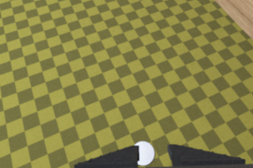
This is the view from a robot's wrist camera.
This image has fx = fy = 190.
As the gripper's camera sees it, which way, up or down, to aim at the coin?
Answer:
down
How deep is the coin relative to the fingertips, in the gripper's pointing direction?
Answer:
58 millimeters
